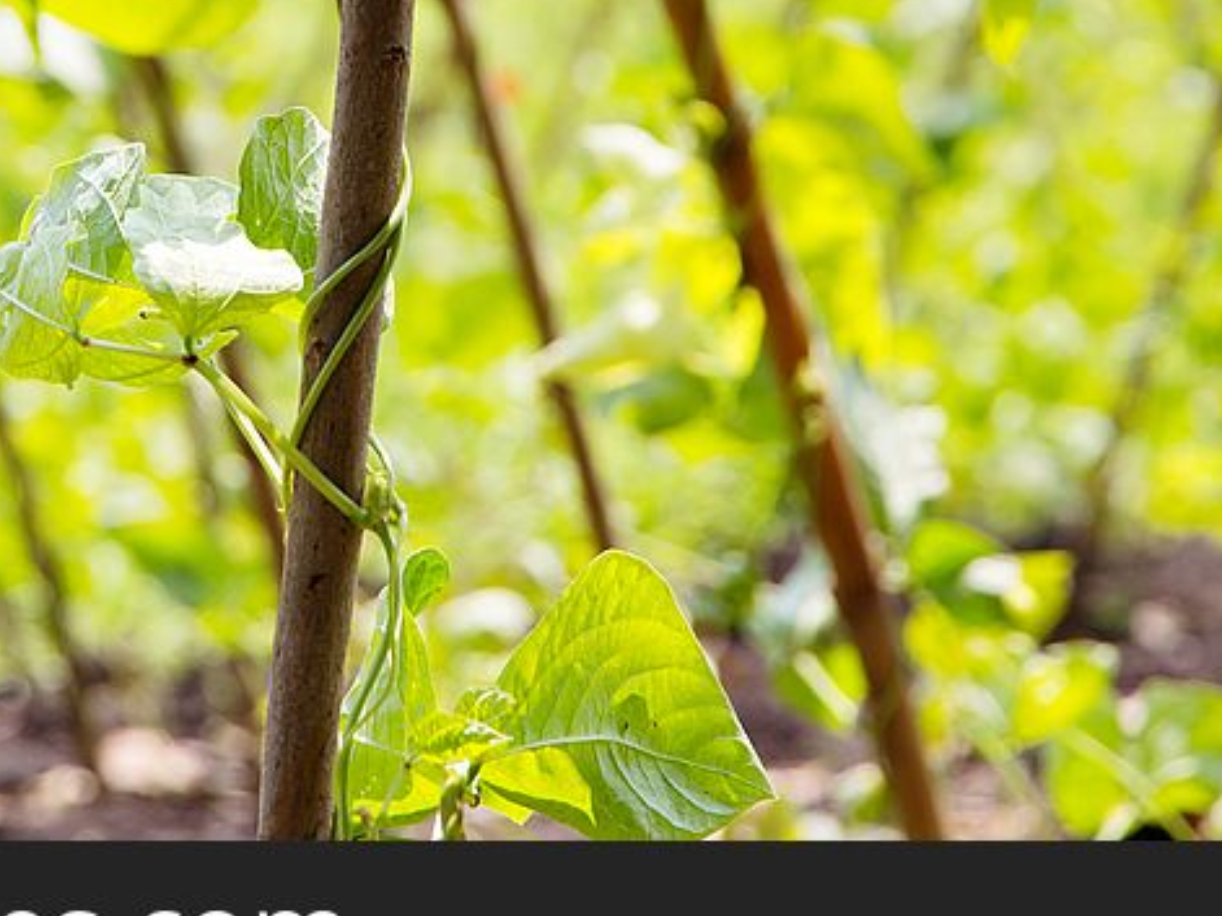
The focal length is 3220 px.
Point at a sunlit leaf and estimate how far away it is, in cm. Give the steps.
Location: (621, 714)
Edge pixels: (564, 595), (681, 836)
Apparent size = sqrt((681 - 564)^2 + (836 - 595)^2) = 268 px
Actual size ≈ 7.6 cm
Depth = focal length * actual size / apparent size = 3220 * 7.6 / 268 = 91.3 cm
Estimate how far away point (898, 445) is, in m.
1.301
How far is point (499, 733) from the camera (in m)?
0.922
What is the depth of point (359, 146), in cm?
89.5
